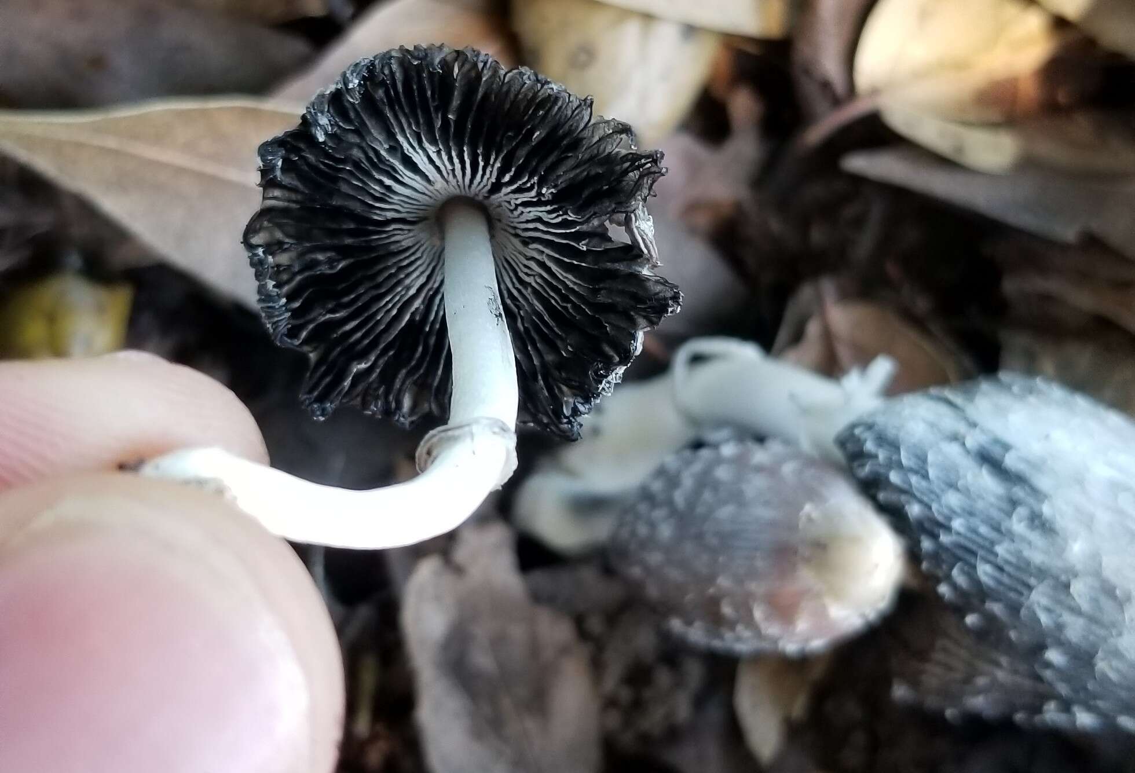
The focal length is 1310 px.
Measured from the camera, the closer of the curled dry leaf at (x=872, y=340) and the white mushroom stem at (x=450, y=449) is the white mushroom stem.
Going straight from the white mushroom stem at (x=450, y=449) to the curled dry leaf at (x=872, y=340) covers 6.0 centimetres.
